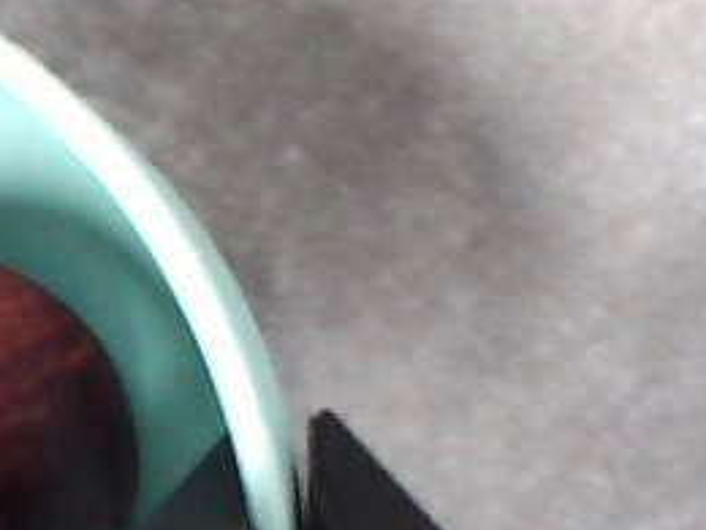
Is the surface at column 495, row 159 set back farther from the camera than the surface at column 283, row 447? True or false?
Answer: true
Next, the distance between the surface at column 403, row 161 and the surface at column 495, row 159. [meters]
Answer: 0.011
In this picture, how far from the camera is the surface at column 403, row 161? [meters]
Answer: 0.152
